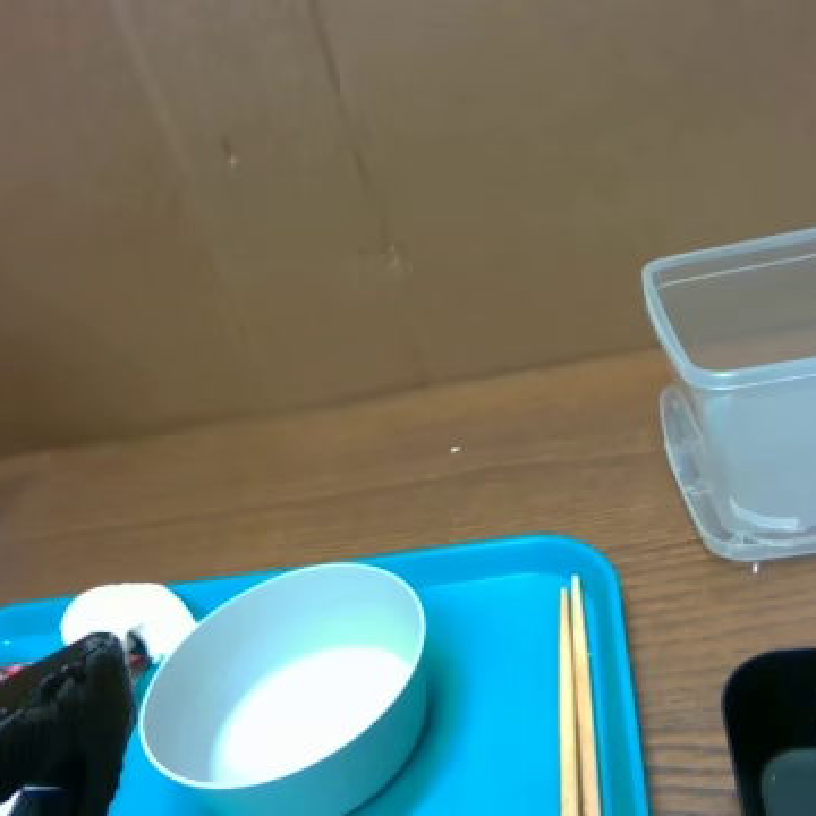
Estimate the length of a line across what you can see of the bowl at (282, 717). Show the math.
Physical span ~ 11.7 cm
Edges: (148, 690), (425, 690)
Span in the image = 425 - 148 = 277 px
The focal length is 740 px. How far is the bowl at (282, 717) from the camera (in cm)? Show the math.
Distance = focal length * physical span / span in the image = 740 * 11.7 / 277 = 31.3 cm
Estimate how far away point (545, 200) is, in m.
0.573
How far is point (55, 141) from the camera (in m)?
0.587
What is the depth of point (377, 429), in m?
0.607
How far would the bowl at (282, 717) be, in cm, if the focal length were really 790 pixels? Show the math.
Distance = focal length * physical span / span in the image = 790 * 11.7 / 277 = 33.4 cm
